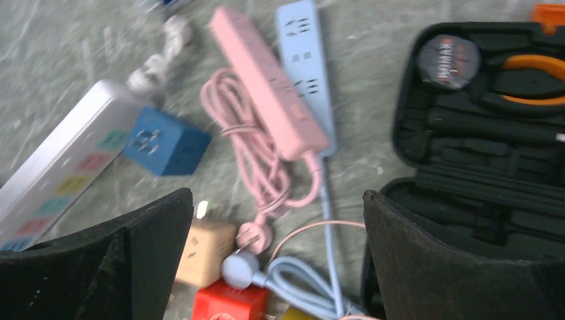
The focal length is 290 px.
[request] Right or left: which way to slide the gripper toward the black tool case at pixel x=485, y=188?
[reply] Right, that's it.
[request] What's the forward offset of the black tool case at pixel x=485, y=188 from the fingertips along the tool axis? In inches, please.
[reply] Looks like 2.5 in.
